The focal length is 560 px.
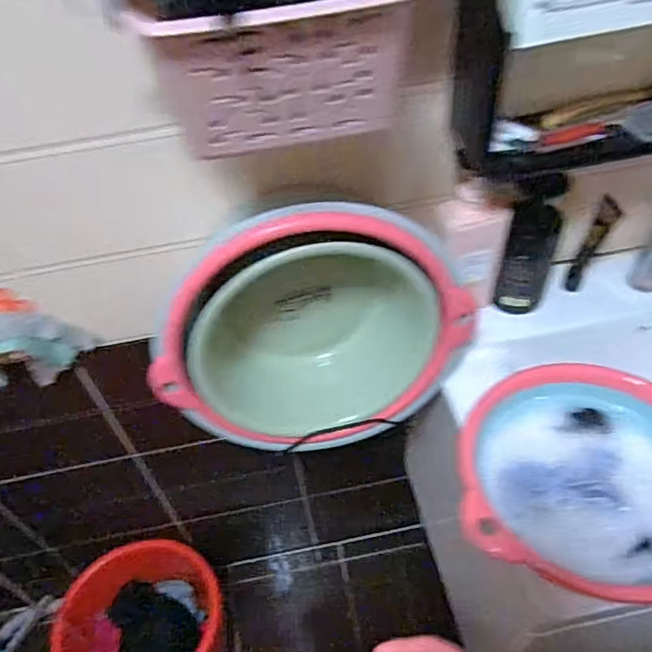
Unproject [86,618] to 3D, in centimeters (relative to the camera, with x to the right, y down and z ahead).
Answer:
(-54.6, 66.8, 120.3)

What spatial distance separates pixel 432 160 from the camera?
719mm

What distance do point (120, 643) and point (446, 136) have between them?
125.3cm

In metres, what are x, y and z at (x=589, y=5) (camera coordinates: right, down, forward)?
(0.220, -0.264, 0.500)

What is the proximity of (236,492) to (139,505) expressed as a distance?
10.28 inches

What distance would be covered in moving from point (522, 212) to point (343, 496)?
2.763ft

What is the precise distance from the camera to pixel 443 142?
0.71 meters

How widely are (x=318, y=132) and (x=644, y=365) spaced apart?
0.96 m

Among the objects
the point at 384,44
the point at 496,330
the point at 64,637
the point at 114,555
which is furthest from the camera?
the point at 114,555

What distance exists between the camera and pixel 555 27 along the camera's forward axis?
502mm

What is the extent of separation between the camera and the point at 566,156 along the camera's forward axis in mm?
689

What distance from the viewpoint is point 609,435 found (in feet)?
2.08

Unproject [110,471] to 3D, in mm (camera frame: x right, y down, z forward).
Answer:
(-524, 357, 1324)

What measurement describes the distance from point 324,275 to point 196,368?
233 millimetres

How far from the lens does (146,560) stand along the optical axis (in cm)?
132.0

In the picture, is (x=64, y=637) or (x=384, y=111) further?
(x=64, y=637)

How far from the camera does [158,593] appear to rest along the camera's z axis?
1.31m

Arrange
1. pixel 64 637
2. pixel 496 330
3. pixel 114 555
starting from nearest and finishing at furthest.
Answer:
pixel 496 330 → pixel 64 637 → pixel 114 555

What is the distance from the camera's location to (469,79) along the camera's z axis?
664mm

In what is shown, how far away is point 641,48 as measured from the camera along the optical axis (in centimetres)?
70.1

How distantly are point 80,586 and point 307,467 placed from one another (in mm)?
584

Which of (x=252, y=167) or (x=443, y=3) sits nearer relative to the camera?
(x=443, y=3)

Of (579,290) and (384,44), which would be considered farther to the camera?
(579,290)
